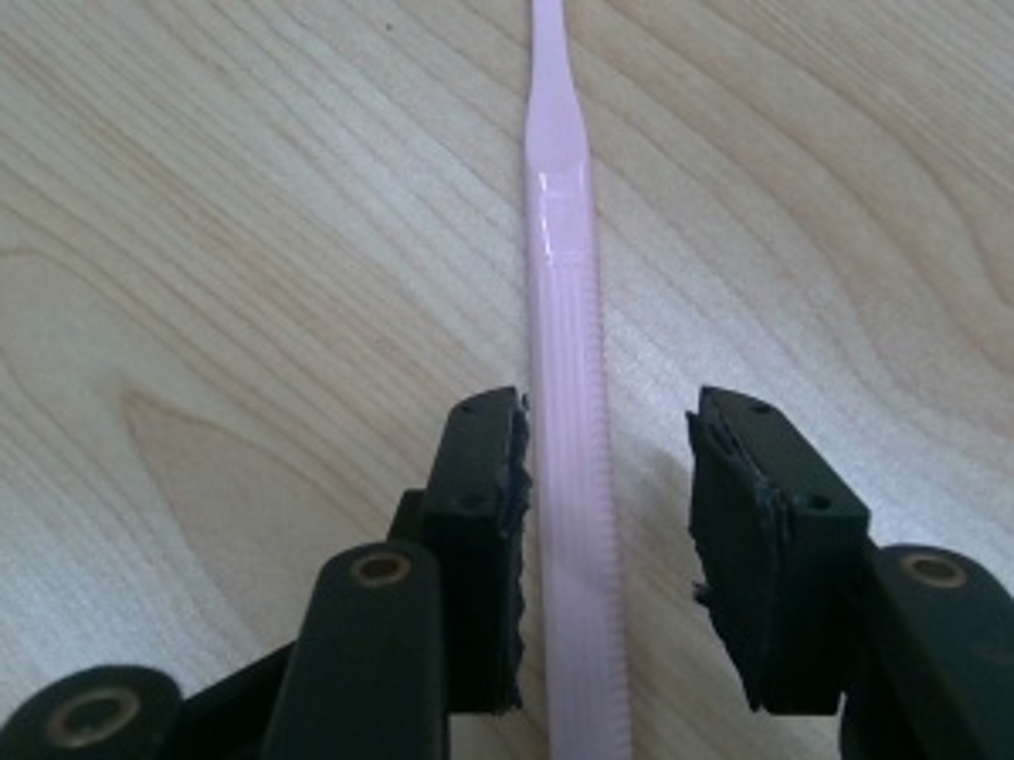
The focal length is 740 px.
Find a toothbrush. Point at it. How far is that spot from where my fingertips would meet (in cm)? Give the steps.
Where the fingertips would meet: pixel (603, 449), depth ≈ 11.2 cm
Toothbrush: pixel (588, 697), depth ≈ 11.9 cm
Forward = object depth - fingertip depth = 11.9 - 11.2 = 0.7 cm
Right of the fingertips ≈ -0.2 cm
Down from the fingertips ≈ 4.1 cm
Straight-line distance = sqrt(forward^2 + right^2 + down^2) = sqrt(0.7^2 + (-0.2)^2 + 4.1^2) = 4.2 cm
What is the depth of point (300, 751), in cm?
4.9
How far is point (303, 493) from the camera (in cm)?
13.1
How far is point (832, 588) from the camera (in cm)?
7.3
